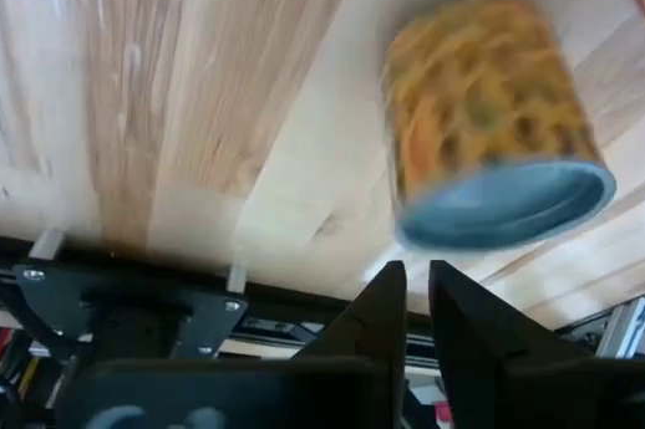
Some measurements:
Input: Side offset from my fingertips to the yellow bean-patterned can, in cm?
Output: right: 1.8 cm
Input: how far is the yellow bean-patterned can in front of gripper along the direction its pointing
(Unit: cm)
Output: 1.5 cm
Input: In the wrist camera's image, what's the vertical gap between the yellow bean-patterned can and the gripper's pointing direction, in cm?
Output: up: 4.4 cm
